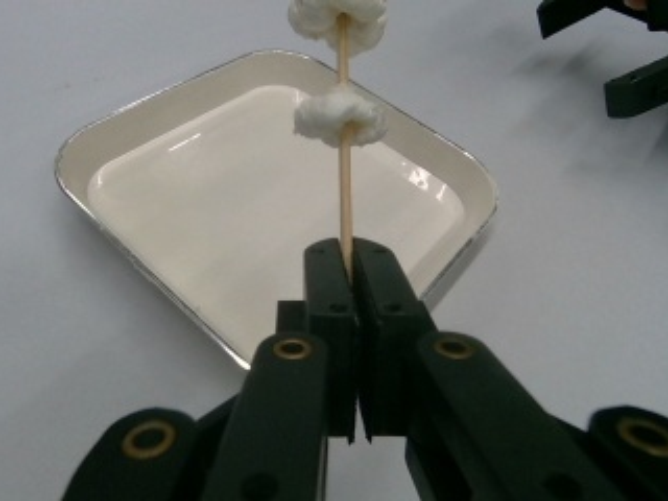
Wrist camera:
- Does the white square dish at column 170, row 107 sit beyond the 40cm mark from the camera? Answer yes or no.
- no
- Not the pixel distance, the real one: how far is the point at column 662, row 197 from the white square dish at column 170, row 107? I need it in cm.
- around 26.8cm
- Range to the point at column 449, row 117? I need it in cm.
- around 27.2cm
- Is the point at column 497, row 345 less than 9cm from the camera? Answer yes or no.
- no
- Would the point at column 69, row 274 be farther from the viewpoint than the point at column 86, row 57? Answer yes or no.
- no
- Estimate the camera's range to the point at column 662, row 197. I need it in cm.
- around 26.5cm
